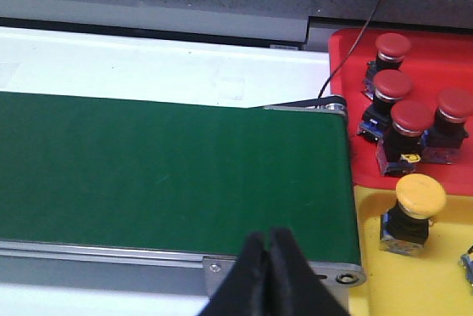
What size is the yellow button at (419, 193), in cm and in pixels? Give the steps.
Actual size ≈ 3.6 cm
Edges: (410, 174), (431, 215)
Size in pixels = √((431 − 410)² + (215 − 174)²) = 46 px
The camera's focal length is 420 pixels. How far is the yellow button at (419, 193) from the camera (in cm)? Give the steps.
Depth = focal length × actual size ÷ size in pixels = 420 × 3.6 ÷ 46 = 32.9 cm
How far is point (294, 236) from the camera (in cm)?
30.1
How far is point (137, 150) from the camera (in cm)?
34.7
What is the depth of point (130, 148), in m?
0.348
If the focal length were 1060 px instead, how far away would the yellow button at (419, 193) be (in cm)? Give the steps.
Depth = focal length × actual size ÷ size in pixels = 1060 × 3.6 ÷ 46 = 83.0 cm
